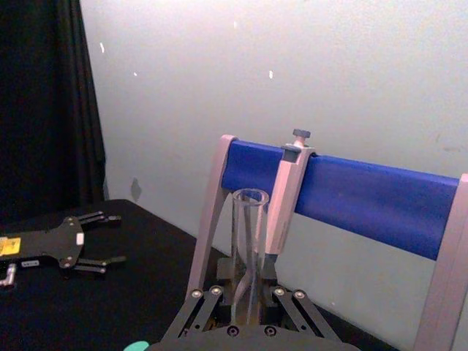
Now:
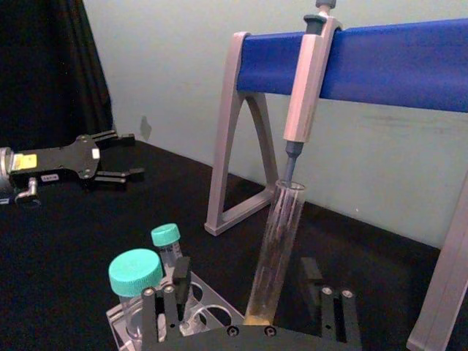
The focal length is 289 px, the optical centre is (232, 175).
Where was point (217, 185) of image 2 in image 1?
[197, 274]
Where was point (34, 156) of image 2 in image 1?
[18, 240]
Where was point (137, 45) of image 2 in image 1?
[136, 115]
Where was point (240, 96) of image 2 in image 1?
[225, 192]
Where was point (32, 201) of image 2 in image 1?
[8, 290]
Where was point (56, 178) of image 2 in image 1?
[37, 263]
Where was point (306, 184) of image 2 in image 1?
[286, 271]
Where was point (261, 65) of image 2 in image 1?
[244, 170]
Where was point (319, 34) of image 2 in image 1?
[294, 161]
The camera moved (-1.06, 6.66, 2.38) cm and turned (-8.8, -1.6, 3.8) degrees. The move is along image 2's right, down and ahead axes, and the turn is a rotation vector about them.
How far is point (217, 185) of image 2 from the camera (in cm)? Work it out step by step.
Same point in image 1: (197, 274)
Lens distortion: small
With the camera's turn undone = (197, 274) rotated by (8.8, 1.6, -3.8) degrees = (211, 228)
Disparity in y = 228 − 185 = 43 px
Pixels from centre = 228 − 175 = 53 px
Depth = (focal length × move down − pixels from centre × move ahead) ÷ disparity = (289 × 6.66 − 53 × 2.38) ÷ 43 = (1924.74 − 126.14) ÷ 43 = 1798.6 ÷ 43 = 41.8 cm
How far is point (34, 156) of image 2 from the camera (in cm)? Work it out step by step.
Same point in image 1: (18, 240)
Lens distortion: small
With the camera's turn undone = (18, 240) rotated by (8.8, 1.6, -3.8) degrees = (39, 207)
Disparity in y = 207 − 156 = 51 px
Pixels from centre = 207 − 175 = 32 px
Depth = (focal length × move down − pixels from centre × move ahead) ÷ disparity = (289 × 6.66 − 32 × 2.38) ÷ 51 = (1924.74 − 76.16) ÷ 51 = 1848.58 ÷ 51 = 36.2 cm
